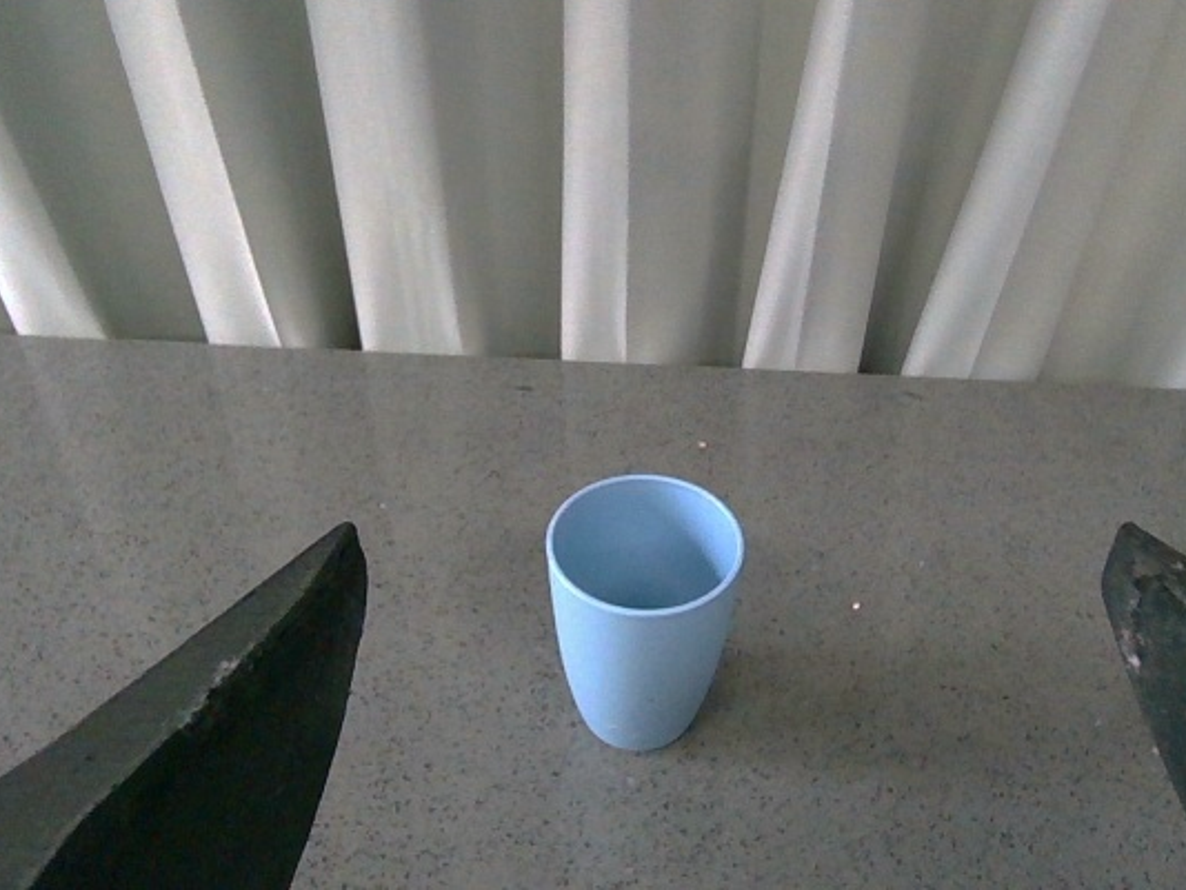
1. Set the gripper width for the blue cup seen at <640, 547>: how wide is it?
6.8 centimeters.
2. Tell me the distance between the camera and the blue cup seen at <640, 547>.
39.4 centimeters.
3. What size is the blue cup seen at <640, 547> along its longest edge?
11.6 centimeters.
